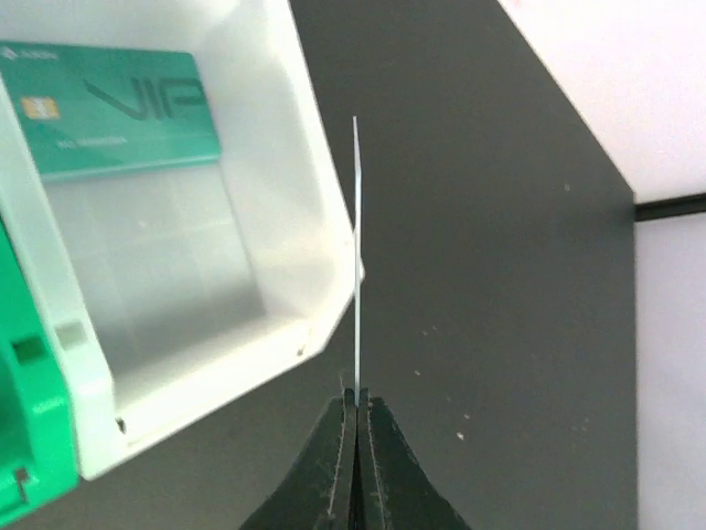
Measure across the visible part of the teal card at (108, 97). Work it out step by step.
Actual span ≈ 5.7 cm
Edge pixels: (105, 49), (115, 172)
Span in the image = √((115 - 105)² + (172 - 49)²) = 123 px
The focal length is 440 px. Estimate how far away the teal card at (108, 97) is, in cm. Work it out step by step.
Distance = focal length · actual span / span in the image = 440 · 5.7 / 123 = 20.4 cm
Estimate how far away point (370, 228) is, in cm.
31.5
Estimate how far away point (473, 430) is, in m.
0.38
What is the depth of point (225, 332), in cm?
23.0
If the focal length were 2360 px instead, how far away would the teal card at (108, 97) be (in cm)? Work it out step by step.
Distance = focal length · actual span / span in the image = 2360 · 5.7 / 123 = 109.4 cm
